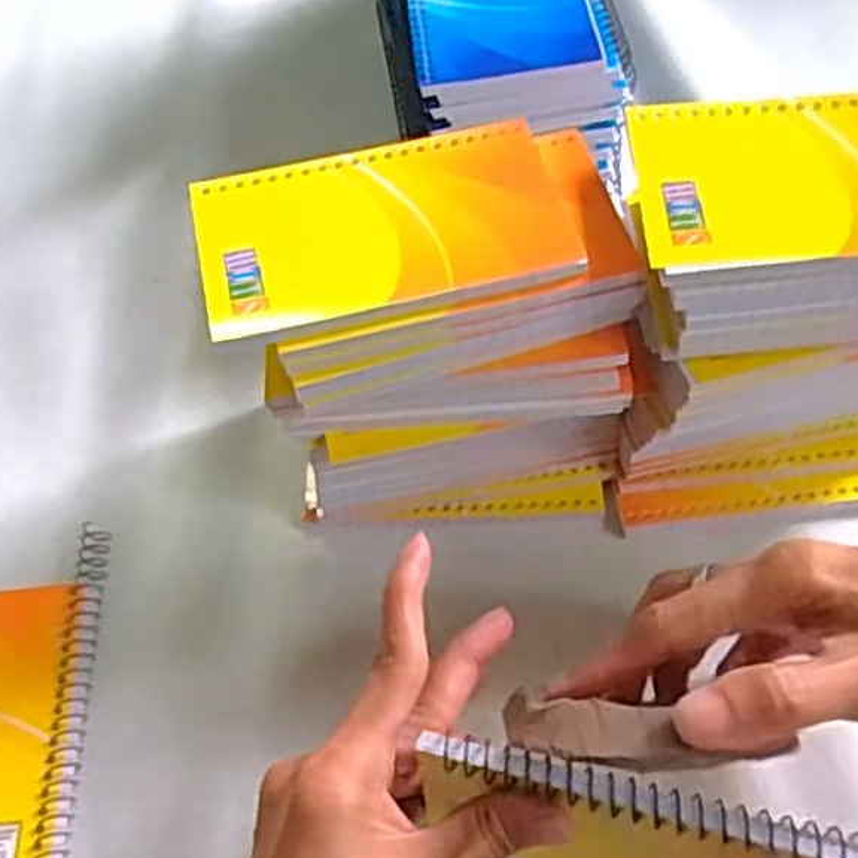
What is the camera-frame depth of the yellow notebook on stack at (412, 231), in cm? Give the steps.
Edge pixels: (199, 287), (574, 211)
Actual span across the line of sight ~ 13.7 cm
Span in the image = sqrt((574 - 199)**2 + (287 - 211)**2) = 383 px
Focal length ~ 1010 px
Depth = focal length * actual span / span in the image = 1010 * 13.7 / 383 = 36.1 cm
